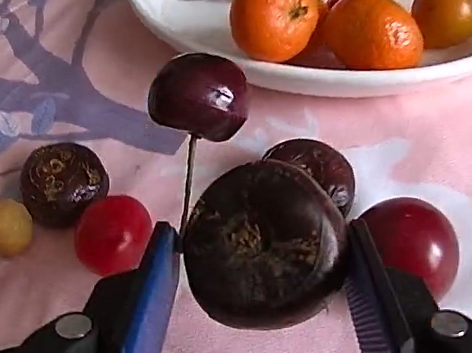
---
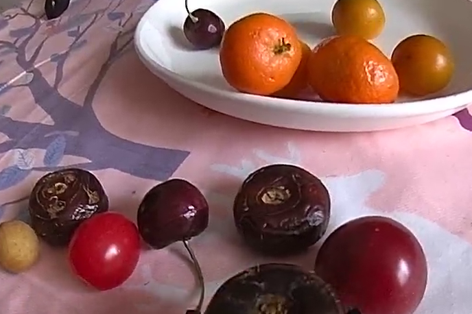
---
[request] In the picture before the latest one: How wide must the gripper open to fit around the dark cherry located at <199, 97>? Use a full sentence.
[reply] Side to side, the width of the dark cherry located at <199, 97> is about 1.2 inches.
